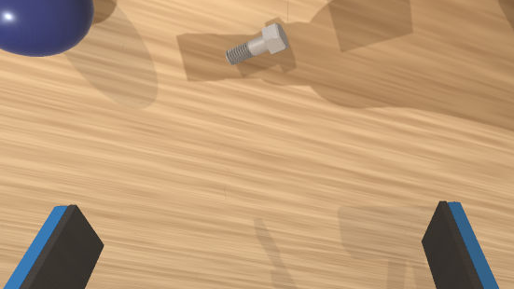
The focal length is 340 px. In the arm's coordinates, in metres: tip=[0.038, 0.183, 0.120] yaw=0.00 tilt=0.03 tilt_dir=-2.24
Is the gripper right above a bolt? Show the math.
Bolt: at (268, 41)
Spot straight below the gripper: (276, 64)
Error right in the image ≈ -0.002 m
Error up in the image ≈ 0.021 m
Image right, in the arm's axes = (cos(yaw), sin(yaw)) = (cos(0.00), sin(0.00)) = (1.000, 0.000)
Image up, in the arm's axes = (-sin(yaw), cos(yaw)) = (0.000, 1.000)
Move = error right × image right + error up × image up = -0.002 × (1.000, 0.000) + 0.021 × (0.000, 1.000) = (-0.002, 0.021) m
Target = tip + move = (0.038, 0.183) + (-0.002, 0.021) = (0.036, 0.204) m
Distance to move = √((-0.002)² + 0.021²) = 0.021 m
Lined up (within 0.02 m)? 0.021 ≥ 0.02, so no
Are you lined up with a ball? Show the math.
Ball: at (41, 2)
Spot straight below the gripper: (276, 64)
Error right in the image ≈ -0.079 m
Error up in the image ≈ 0.049 m
Image right, in the arm's axes = (cos(yaw), sin(yaw)) = (cos(0.00), sin(0.00)) = (1.000, 0.000)
Image up, in the arm's axes = (-sin(yaw), cos(yaw)) = (0.000, 1.000)
Move = error right × image right + error up × image up = -0.079 × (1.000, 0.000) + 0.049 × (0.000, 1.000) = (-0.079, 0.049) m
Target = tip + move = (0.038, 0.183) + (-0.079, 0.049) = (-0.041, 0.232) m
Distance to move = √((-0.079)² + 0.049²) = 0.093 m
Lined up (within 0.02 m)? 0.093 ≥ 0.02, so no
